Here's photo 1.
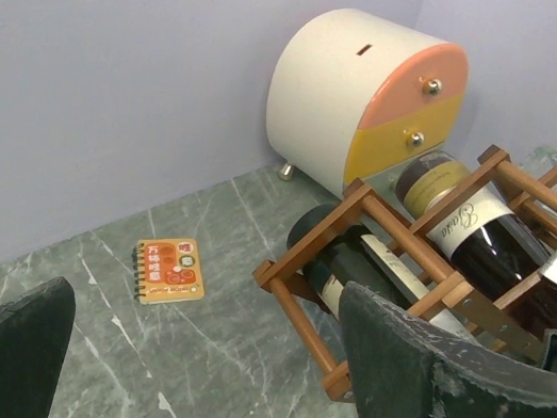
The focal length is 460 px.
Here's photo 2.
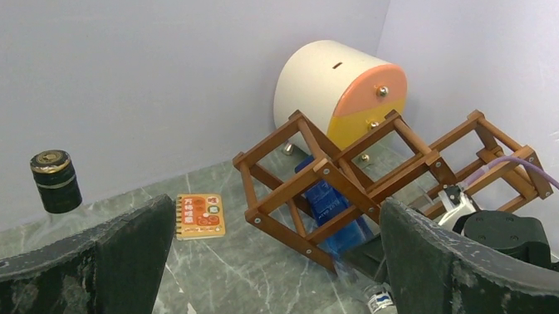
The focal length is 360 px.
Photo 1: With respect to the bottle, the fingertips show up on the left side of the frame.
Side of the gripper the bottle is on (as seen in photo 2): left
